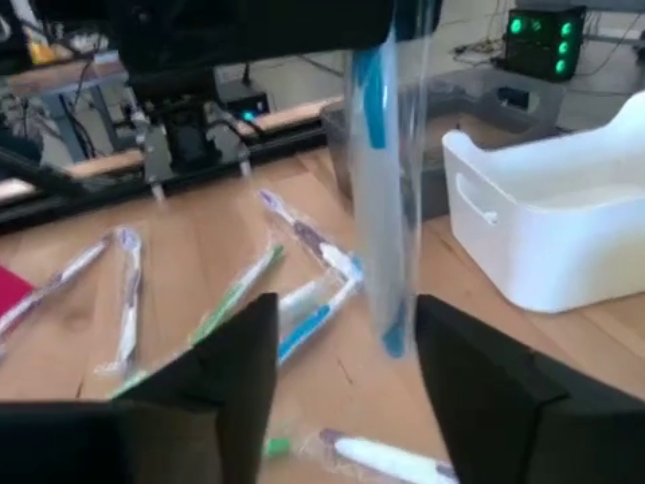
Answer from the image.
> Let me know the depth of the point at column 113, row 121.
292.1cm
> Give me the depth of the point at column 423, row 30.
7.9cm
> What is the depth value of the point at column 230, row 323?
8.5cm
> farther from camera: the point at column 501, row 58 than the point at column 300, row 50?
yep
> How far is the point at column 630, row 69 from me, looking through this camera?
316.2cm
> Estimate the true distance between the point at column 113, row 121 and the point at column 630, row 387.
324.9cm
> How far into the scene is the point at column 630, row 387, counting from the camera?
23.4cm
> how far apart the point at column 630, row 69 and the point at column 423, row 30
397.0cm
